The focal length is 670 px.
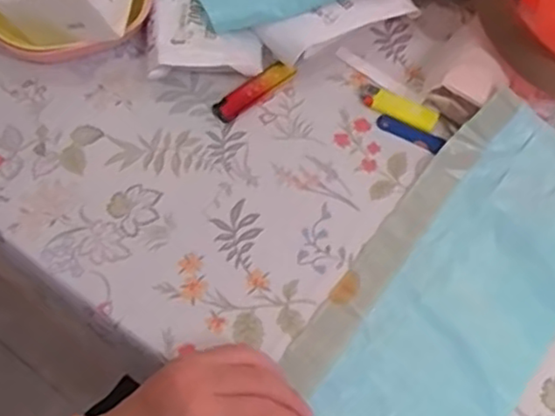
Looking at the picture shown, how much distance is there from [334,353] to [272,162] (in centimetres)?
16.3

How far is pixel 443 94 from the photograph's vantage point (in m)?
0.566

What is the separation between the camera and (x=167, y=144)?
0.546 m

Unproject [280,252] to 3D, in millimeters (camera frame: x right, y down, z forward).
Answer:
(2, 34, 510)

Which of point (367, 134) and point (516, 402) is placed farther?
point (367, 134)

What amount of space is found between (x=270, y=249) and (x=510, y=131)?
0.223 meters

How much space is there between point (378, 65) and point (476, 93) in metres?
0.094

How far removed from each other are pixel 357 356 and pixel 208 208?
15.9cm

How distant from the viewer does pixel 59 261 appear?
1.619 ft

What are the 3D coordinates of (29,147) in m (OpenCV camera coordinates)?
(-0.203, -0.050, 0.535)

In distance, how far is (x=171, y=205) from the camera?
0.522 m

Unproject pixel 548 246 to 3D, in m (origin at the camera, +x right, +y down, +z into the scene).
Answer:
(0.206, 0.029, 0.520)

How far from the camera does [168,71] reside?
0.557m

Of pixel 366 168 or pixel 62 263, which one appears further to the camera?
pixel 366 168

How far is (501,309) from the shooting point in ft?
1.648

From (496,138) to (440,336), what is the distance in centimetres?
17.3

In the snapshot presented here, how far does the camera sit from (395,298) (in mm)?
497

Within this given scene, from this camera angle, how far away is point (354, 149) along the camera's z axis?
1.829 feet

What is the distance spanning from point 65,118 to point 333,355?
291 millimetres

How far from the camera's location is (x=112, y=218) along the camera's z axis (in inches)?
20.14

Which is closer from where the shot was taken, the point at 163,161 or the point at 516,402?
the point at 516,402
